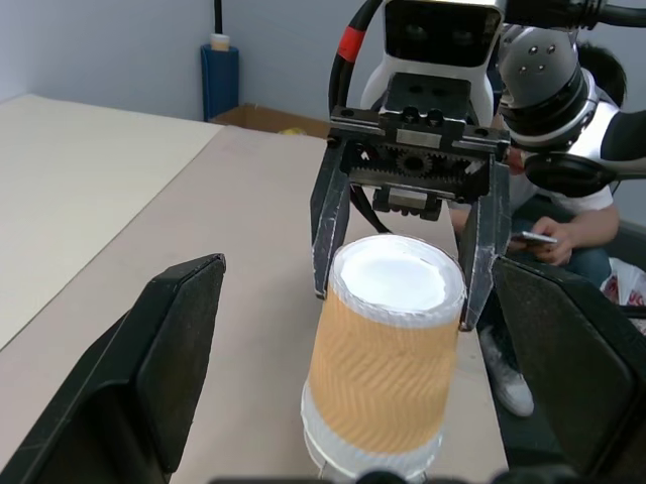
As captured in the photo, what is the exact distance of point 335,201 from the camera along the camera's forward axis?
16.2 centimetres

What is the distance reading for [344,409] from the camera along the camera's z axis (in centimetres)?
16.4

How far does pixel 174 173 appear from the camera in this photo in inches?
21.93

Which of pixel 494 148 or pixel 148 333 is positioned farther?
pixel 494 148

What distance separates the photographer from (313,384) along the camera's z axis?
0.178 meters

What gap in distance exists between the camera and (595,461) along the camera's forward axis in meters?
0.065

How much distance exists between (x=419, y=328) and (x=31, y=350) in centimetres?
31.3

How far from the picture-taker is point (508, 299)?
0.096 metres

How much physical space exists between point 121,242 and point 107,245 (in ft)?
0.045

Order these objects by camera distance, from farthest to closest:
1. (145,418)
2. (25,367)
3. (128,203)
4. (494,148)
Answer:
(128,203), (25,367), (494,148), (145,418)

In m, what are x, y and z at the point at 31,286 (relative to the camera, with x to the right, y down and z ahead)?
(-0.265, 0.041, 0.357)

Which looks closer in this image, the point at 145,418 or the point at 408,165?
the point at 145,418

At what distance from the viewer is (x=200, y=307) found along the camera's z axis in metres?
0.085

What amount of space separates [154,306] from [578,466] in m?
0.079

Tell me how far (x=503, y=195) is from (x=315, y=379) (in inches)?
4.31

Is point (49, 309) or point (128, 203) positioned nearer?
point (49, 309)

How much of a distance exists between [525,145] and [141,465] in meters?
0.349

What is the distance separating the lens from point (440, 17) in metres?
0.151

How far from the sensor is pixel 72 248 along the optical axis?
0.405 m

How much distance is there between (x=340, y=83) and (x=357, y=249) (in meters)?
0.080

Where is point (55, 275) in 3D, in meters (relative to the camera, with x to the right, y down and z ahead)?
(-0.254, 0.032, 0.372)

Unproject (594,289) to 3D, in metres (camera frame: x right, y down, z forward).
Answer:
(0.051, 0.009, 0.075)

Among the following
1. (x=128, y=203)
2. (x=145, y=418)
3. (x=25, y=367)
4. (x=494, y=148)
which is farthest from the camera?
(x=128, y=203)
